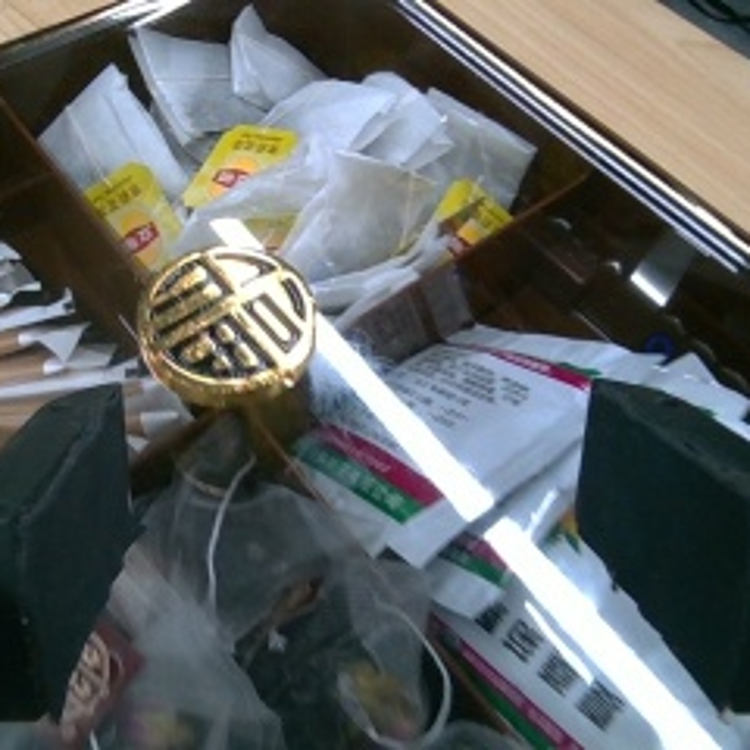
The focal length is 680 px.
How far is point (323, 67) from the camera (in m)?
0.24
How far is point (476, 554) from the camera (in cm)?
14.2
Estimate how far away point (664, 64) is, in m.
0.30
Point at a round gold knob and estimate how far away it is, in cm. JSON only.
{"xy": [229, 326], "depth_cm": 12.1}
